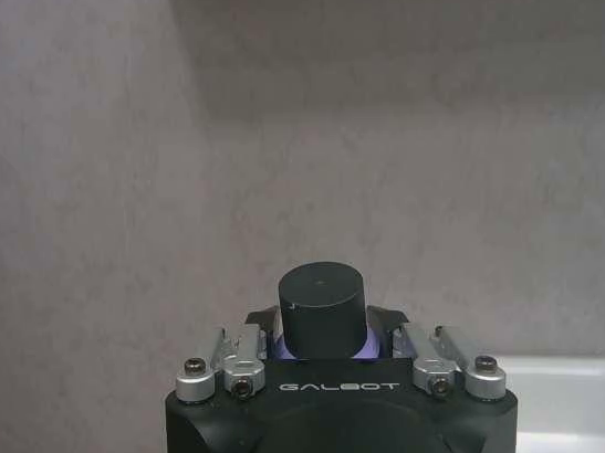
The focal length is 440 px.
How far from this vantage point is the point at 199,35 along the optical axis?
393mm

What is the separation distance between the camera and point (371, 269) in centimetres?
42.7

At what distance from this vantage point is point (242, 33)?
1.272ft

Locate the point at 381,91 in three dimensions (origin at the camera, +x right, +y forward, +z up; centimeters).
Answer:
(7.0, 38.5, 12.1)

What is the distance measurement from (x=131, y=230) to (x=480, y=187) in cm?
34.8

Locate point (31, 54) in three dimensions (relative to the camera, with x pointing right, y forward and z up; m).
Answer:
(-0.268, 0.422, 0.170)

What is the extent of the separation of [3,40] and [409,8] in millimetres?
393

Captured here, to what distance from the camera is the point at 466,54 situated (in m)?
0.37

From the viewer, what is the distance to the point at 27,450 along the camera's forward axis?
54.6 centimetres

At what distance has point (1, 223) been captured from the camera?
476mm

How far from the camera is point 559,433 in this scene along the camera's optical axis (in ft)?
1.33

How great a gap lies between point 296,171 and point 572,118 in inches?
9.66

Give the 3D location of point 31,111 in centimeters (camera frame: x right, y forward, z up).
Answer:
(-27.6, 43.6, 11.8)

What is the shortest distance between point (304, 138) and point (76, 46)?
0.778 ft

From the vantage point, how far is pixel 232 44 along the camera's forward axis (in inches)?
15.41

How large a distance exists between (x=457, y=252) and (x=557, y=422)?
186 mm

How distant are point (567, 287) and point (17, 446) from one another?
0.67 m

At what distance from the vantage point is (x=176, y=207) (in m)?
0.44
